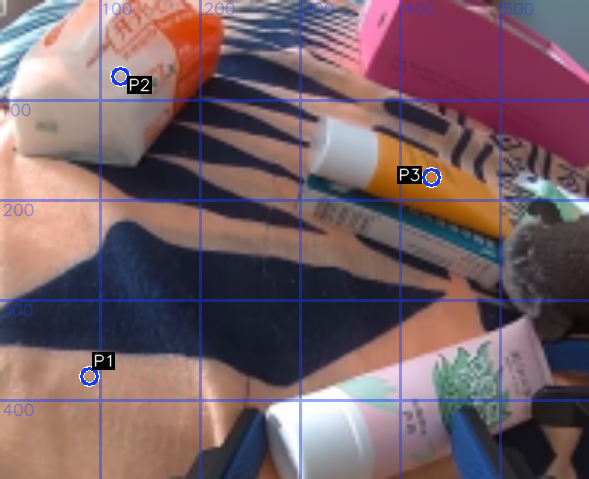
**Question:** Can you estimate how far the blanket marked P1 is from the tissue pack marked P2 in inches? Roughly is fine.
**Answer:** 5

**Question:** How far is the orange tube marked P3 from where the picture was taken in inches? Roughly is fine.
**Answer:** 7

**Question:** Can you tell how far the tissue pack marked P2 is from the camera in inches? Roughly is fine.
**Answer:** 6

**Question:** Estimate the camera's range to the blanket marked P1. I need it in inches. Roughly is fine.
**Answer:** 4

